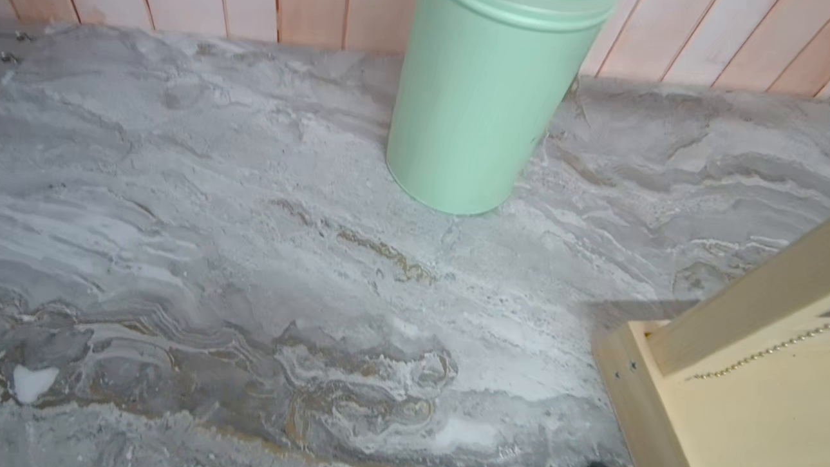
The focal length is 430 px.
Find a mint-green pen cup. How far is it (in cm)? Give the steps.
Location: (493, 78)
Opposite edges: (407, 44), (575, 78)
Size in pixels = √((575 - 407)² + (78 - 44)²) = 171 px
Real size ≈ 9.6 cm
Distance from the camera = focal length · real size / size in pixels = 430 · 9.6 / 171 = 24.1 cm
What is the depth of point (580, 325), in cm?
27.8
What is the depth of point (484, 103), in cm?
24.2
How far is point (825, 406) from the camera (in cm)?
26.6
